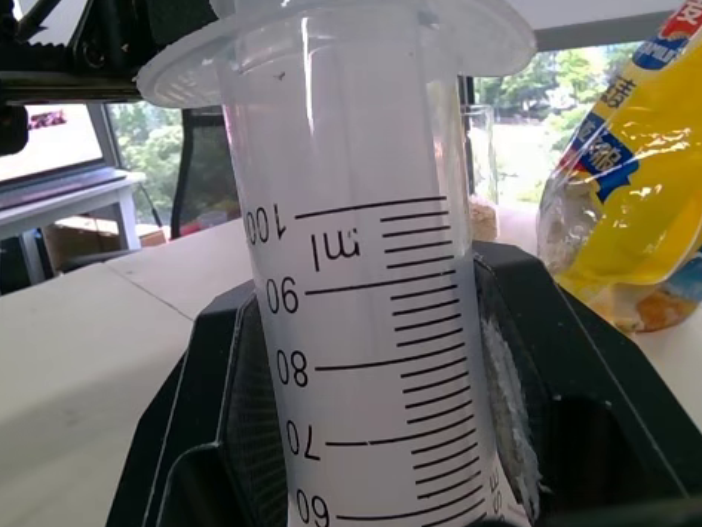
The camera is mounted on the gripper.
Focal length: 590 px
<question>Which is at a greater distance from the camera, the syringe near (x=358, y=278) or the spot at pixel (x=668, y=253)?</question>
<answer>the spot at pixel (x=668, y=253)</answer>
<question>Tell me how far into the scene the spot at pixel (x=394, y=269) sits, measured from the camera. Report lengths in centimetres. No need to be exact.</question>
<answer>8 centimetres</answer>
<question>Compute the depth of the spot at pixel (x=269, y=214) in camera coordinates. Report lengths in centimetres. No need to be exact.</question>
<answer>8 centimetres</answer>
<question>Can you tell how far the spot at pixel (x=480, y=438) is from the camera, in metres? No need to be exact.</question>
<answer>0.08 metres</answer>
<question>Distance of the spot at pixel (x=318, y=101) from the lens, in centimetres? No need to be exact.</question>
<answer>7 centimetres</answer>
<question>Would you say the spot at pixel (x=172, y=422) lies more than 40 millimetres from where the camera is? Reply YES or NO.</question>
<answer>YES</answer>
